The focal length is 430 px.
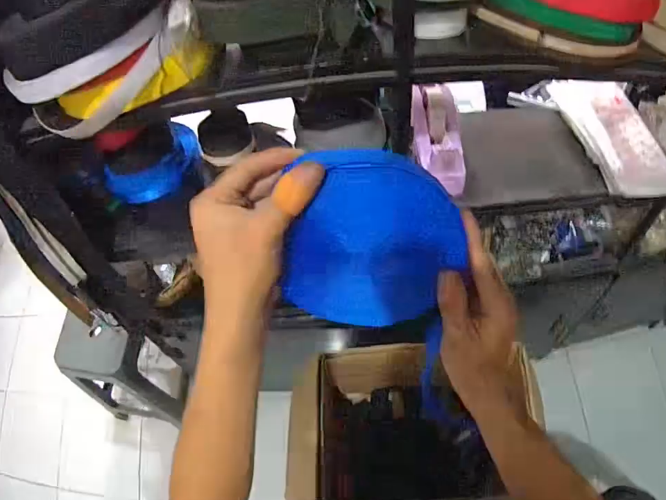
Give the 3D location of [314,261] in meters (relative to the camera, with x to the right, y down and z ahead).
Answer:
(-0.013, 0.008, 0.295)

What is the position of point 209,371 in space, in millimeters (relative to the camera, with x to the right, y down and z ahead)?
(-86, 85, 282)

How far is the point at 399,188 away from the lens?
10.90 inches

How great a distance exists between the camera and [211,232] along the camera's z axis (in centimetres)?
27.0

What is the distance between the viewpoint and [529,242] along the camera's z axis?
0.786 m

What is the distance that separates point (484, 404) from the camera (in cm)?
31.7

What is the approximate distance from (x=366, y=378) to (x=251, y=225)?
2.219 feet

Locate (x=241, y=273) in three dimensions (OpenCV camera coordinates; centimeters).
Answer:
(-5.7, 1.5, 26.2)

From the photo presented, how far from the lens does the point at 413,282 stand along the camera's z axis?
29.9 centimetres

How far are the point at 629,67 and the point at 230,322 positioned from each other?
1.944ft

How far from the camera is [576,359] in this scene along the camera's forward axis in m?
1.399

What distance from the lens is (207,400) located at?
285 mm

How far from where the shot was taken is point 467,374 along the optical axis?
306 millimetres

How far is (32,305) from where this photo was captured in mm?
1777
